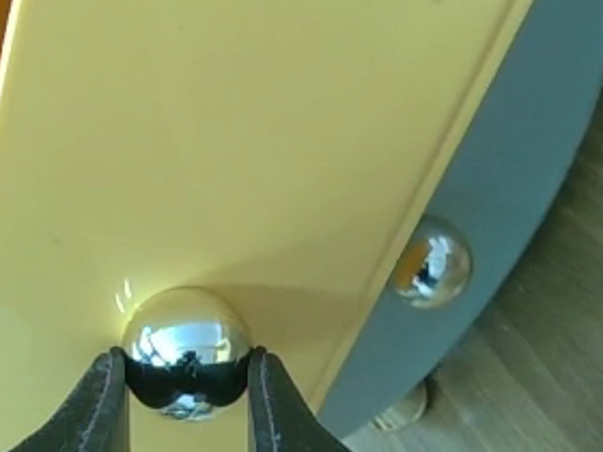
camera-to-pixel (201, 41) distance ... 11.9 cm
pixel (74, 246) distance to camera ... 13.1 cm
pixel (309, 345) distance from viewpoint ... 15.2 cm
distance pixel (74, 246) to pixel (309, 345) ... 4.6 cm
